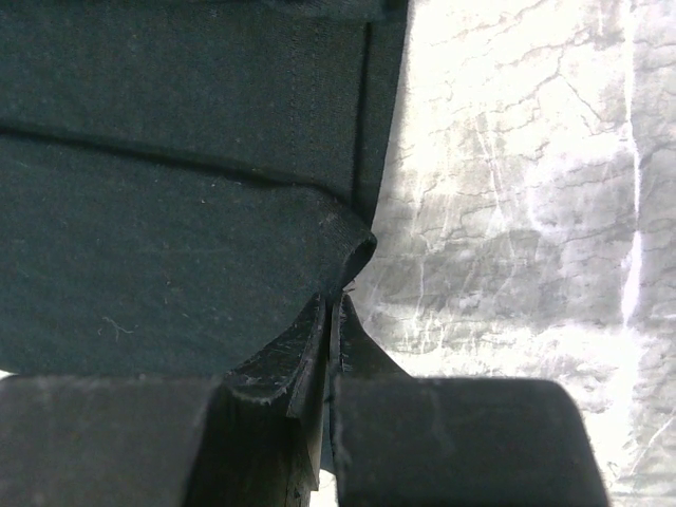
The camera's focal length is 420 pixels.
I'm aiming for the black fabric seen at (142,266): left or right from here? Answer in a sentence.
To reach the black fabric seen at (142,266), the hand has to go left.
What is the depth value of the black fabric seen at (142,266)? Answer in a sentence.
From the lens, the black fabric seen at (142,266) is about 17.1 centimetres away.
